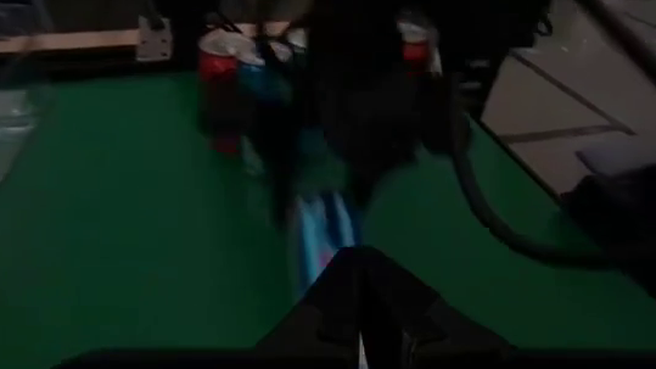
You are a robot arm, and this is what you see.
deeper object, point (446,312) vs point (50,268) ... point (50,268)
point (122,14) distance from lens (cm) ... 252.5
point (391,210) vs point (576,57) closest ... point (391,210)
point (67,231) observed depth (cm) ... 35.8
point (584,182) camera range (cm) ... 40.8
